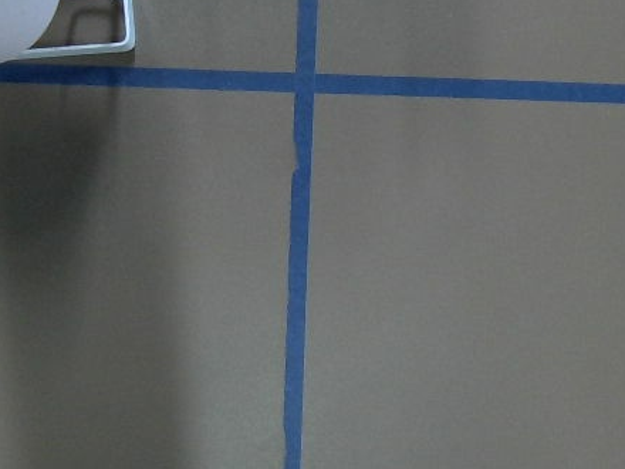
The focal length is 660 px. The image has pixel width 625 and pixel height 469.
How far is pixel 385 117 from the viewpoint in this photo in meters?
0.335

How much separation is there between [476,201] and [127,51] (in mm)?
193

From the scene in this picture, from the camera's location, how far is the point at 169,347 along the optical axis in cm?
34.1

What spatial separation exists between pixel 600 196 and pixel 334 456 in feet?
0.639

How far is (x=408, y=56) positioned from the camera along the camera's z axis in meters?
0.332

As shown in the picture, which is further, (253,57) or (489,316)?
(489,316)

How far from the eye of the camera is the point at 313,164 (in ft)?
1.100

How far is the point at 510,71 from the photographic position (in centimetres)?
33.7

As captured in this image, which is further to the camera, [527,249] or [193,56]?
[527,249]

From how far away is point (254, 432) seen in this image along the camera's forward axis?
34.8cm

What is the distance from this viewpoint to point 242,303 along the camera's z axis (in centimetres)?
34.1

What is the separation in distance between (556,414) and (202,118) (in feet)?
0.796

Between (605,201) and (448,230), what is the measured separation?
0.276 ft

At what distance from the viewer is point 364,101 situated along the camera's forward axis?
333 millimetres

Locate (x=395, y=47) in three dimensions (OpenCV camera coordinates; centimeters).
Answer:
(4.2, -9.5, 33.1)

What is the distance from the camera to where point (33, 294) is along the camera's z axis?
13.12 inches

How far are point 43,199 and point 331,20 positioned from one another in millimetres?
172

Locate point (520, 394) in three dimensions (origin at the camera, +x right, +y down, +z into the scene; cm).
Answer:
(11.0, 8.4, 35.5)

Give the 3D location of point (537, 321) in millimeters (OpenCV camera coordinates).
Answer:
(118, 46, 352)

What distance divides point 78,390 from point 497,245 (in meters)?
0.230
